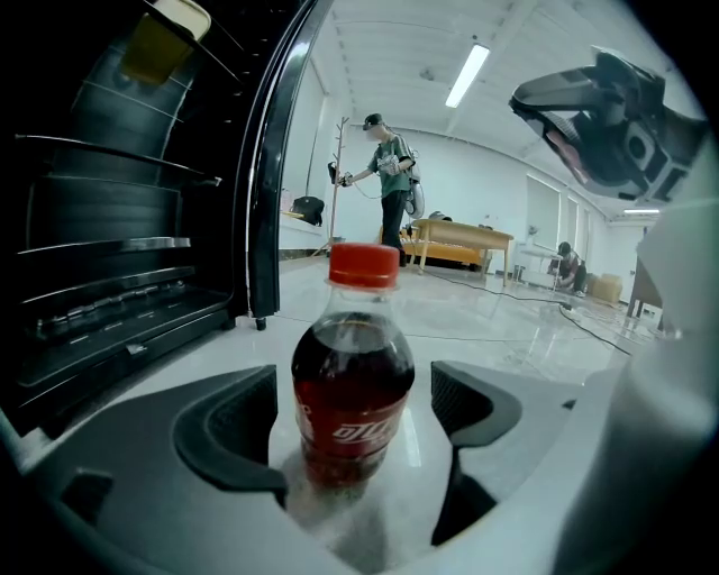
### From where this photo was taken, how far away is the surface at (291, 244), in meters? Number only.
1.467

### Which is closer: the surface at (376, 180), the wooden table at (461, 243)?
wooden table at (461, 243)

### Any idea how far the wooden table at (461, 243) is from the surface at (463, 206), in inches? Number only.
89.8

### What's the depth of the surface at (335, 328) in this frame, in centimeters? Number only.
8.8

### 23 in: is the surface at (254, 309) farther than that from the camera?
No

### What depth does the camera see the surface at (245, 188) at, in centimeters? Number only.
23.0

